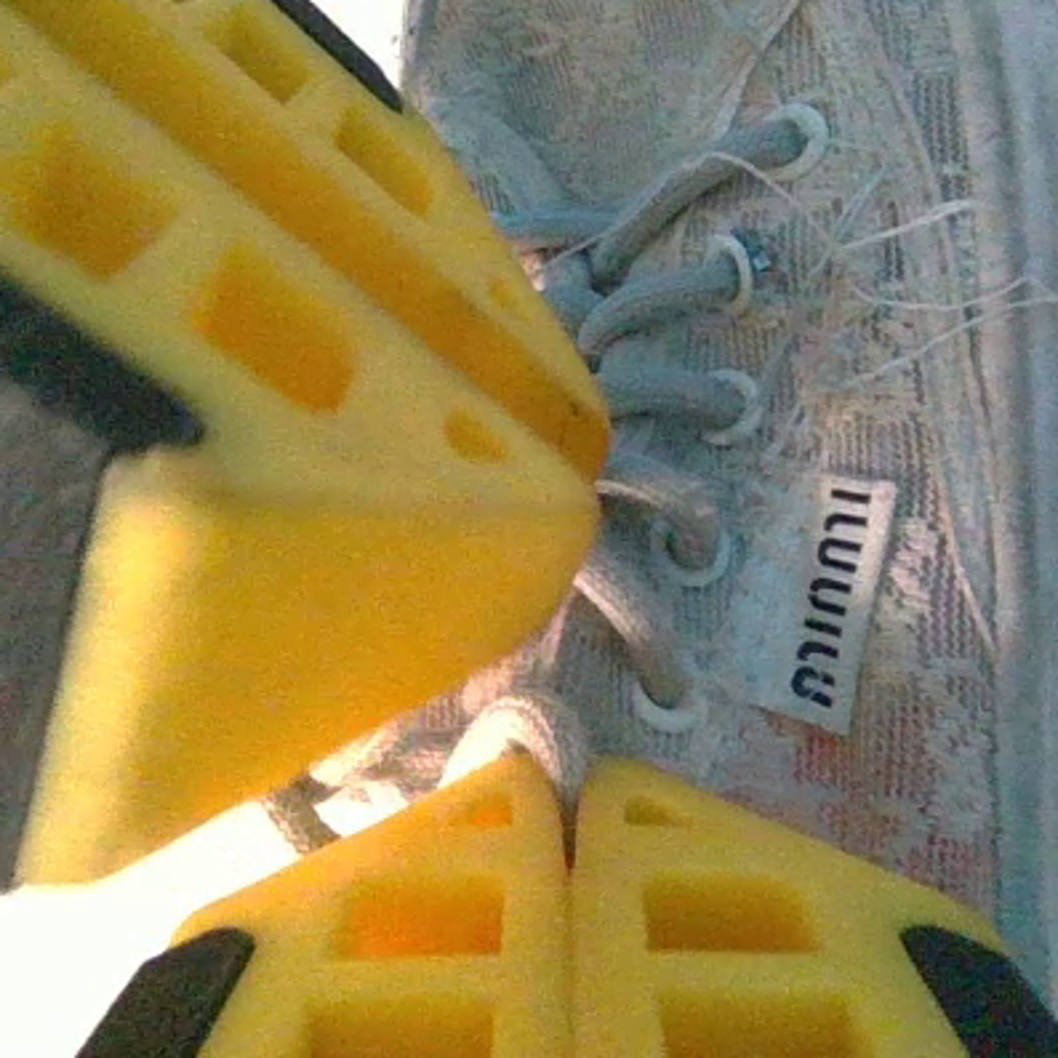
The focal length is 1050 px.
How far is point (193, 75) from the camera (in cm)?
7.1
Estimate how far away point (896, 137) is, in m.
0.110
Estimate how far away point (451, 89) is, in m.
0.148
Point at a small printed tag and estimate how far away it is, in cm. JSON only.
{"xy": [816, 552], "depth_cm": 10.4}
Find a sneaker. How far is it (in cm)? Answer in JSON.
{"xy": [771, 51], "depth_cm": 11.9}
